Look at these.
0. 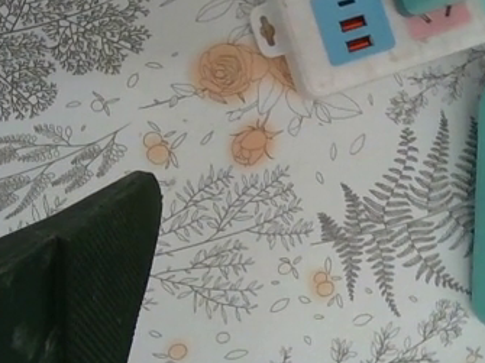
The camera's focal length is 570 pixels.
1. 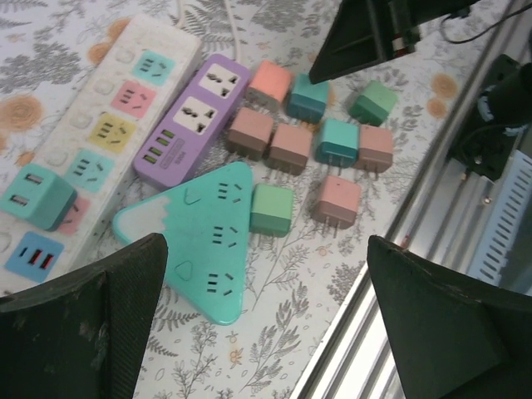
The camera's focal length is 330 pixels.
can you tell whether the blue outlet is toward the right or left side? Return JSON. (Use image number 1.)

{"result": "left"}

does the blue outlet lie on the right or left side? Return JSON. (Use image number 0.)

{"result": "right"}

